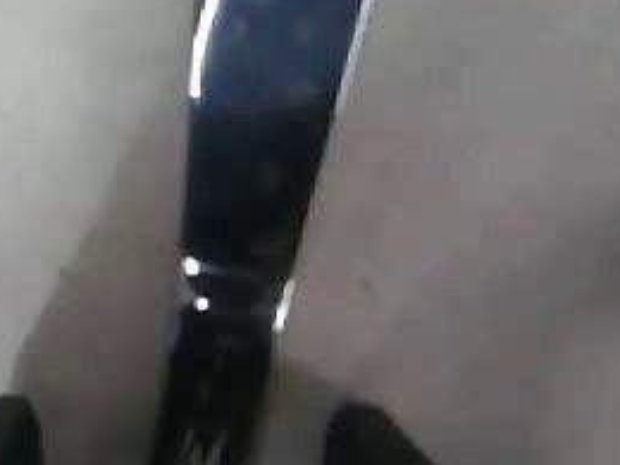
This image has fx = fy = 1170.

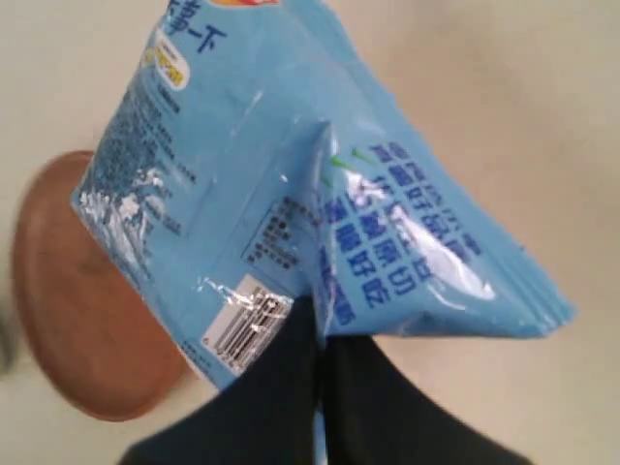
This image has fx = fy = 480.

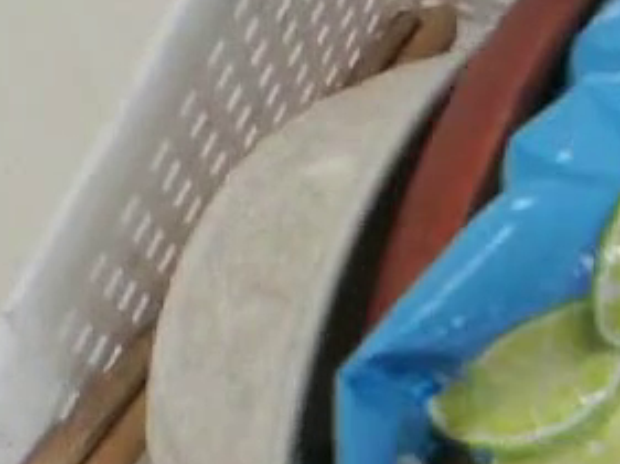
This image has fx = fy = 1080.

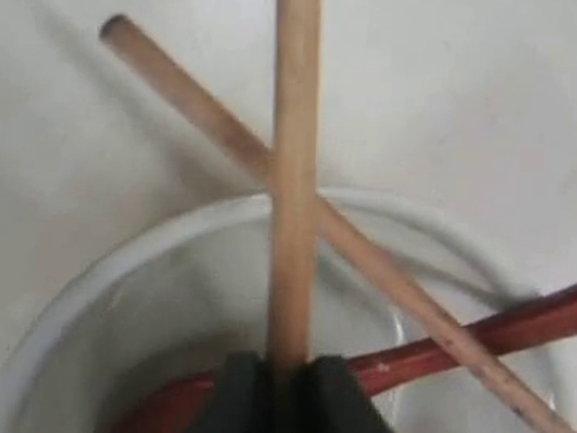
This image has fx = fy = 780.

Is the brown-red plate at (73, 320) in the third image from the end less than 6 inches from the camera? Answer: no
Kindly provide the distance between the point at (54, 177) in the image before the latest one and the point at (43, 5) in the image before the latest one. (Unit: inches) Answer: 1.8
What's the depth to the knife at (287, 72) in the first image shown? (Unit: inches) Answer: 4.4
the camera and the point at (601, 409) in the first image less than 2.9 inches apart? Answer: no
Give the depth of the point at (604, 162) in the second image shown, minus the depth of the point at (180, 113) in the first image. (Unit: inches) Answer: 2.1
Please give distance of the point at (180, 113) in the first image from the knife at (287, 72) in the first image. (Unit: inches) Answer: 0.4
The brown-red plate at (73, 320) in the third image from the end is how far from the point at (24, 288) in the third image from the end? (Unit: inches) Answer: 1.7
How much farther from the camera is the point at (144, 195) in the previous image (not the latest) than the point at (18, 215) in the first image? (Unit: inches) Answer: 2.5
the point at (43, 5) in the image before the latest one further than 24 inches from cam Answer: no
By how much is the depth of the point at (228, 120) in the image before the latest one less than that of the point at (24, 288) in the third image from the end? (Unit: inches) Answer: 4.4
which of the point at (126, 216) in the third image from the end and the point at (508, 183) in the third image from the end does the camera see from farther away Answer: point at (508, 183) in the third image from the end
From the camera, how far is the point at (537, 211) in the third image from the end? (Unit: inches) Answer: 6.9
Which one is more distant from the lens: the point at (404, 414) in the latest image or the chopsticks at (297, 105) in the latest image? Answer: point at (404, 414) in the latest image
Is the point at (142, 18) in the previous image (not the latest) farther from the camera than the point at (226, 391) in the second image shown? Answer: yes
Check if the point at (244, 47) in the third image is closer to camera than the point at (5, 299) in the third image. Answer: yes
